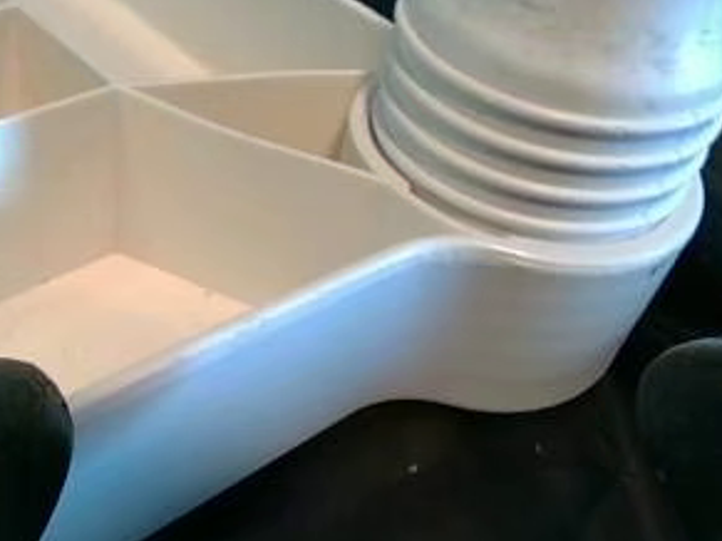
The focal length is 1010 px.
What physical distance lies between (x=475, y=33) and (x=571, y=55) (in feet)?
0.045

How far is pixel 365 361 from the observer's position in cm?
15.4

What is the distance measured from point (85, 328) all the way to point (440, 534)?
2.58 inches

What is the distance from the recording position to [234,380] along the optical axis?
0.425 feet

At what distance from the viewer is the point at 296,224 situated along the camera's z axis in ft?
0.518

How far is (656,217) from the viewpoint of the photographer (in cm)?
15.4

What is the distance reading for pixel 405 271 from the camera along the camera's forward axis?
143 mm

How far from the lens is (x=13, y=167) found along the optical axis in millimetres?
158

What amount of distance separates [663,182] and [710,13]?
24mm

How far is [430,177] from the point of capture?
0.501 feet

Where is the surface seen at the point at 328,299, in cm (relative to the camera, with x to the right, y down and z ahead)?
(-0.4, 0.4, 13.3)

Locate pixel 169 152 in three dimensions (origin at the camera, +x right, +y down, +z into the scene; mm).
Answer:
(-32, -20, 165)

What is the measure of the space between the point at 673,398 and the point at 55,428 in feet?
0.192

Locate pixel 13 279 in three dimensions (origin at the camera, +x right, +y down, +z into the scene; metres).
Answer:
(-0.059, 0.001, 0.167)

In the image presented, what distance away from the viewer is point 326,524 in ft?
0.501

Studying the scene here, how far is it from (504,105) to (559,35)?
1.1cm

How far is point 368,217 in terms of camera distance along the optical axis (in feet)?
0.497

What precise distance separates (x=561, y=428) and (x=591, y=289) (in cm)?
3.2
